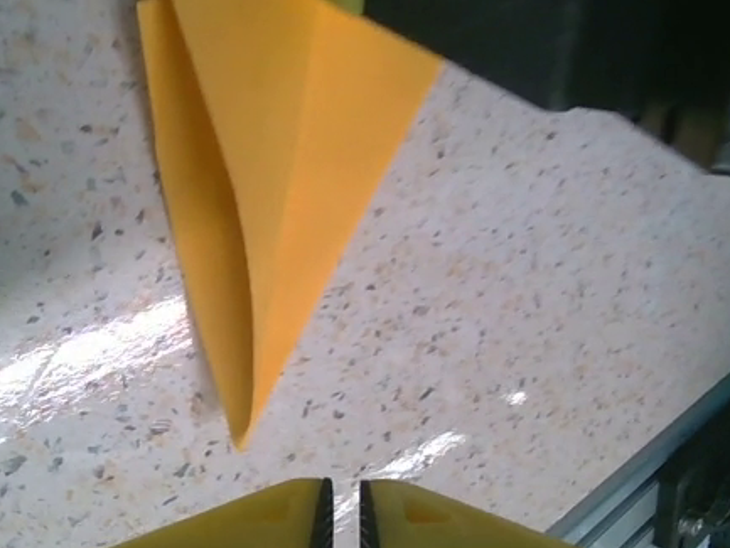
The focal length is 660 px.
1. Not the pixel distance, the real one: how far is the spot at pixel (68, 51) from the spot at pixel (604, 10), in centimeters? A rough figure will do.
~9 centimeters
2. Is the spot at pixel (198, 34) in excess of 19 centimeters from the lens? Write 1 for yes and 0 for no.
0
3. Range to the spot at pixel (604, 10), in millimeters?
~99 millimeters
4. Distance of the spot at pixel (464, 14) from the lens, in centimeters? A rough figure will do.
~10 centimeters
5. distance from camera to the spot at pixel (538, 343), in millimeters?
~235 millimeters
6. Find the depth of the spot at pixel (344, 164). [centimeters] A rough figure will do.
~16 centimeters
